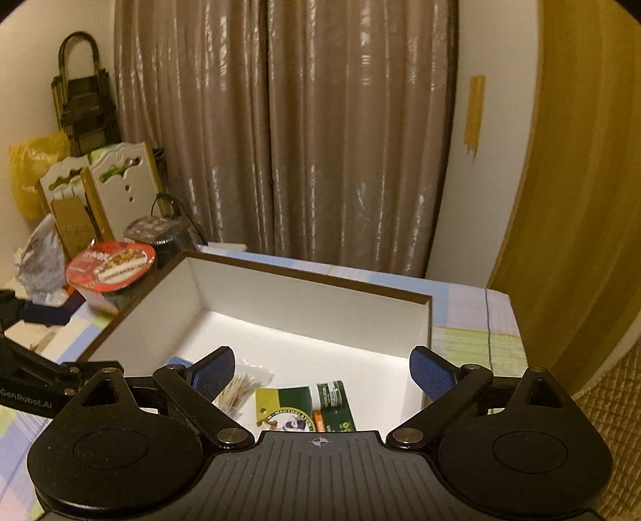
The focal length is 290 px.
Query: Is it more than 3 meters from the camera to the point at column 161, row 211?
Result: No.
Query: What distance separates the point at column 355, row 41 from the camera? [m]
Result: 0.962 meters.
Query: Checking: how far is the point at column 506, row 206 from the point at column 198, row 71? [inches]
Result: 57.5 inches.
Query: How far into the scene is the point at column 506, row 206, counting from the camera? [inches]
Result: 18.7 inches.
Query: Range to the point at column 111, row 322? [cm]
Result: 28.8 centimeters.
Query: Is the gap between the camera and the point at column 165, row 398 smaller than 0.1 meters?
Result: Yes.
